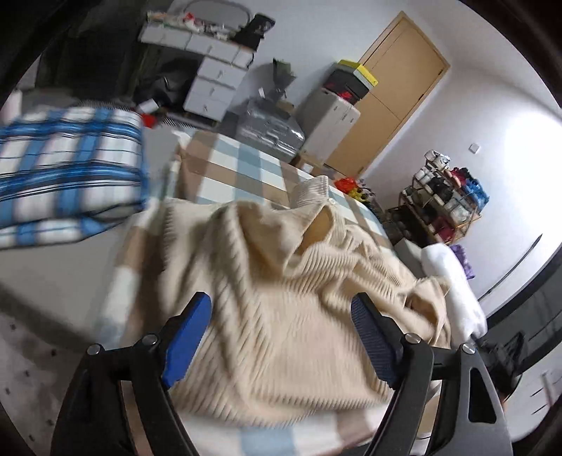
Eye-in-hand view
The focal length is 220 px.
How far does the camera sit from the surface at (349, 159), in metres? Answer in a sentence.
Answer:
The distance from the camera to the surface at (349, 159) is 2.00m.
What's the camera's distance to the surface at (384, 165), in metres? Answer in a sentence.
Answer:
The surface at (384, 165) has a depth from the camera of 1.97m.
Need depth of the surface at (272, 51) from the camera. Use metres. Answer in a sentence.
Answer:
The estimated depth of the surface at (272, 51) from the camera is 1.19m.
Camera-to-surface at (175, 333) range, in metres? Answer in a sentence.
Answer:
The surface at (175, 333) is at a depth of 0.07m.
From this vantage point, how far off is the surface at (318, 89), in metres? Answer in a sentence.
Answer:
The camera sees the surface at (318, 89) at a depth of 1.44m.
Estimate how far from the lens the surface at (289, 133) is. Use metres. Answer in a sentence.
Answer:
From the viewpoint of this photo, the surface at (289, 133) is 1.22m away.
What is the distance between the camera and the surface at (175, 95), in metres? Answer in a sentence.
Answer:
The picture puts the surface at (175, 95) at a depth of 1.12m.
